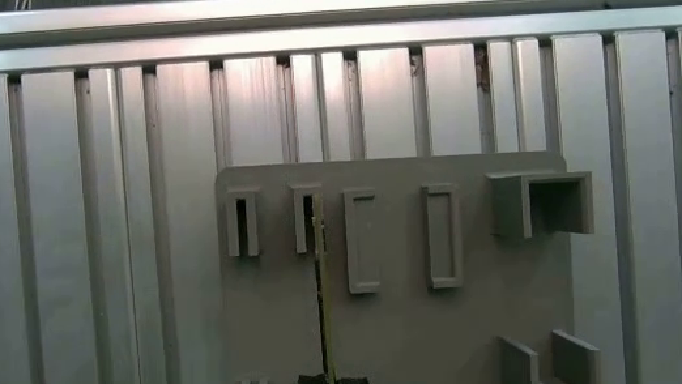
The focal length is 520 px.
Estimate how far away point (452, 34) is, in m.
0.309
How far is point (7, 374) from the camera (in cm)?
30.2
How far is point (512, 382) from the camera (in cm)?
28.6
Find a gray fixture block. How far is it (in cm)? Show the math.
Pixel: (446, 248)
Edge pixels: (440, 185), (446, 288)
Size in the image = sqrt((446 - 440)^2 + (288 - 185)^2) = 103 px
Real size ≈ 5.8 cm
Depth = focal length * real size / size in the image = 520 * 5.8 / 103 = 29.3 cm
